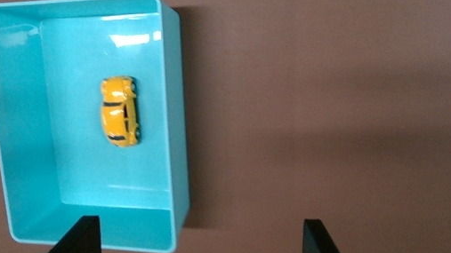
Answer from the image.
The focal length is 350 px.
Measured end to end, the yellow beetle car is approximately 102 millimetres.
The width across the yellow beetle car works out to 49 millimetres.
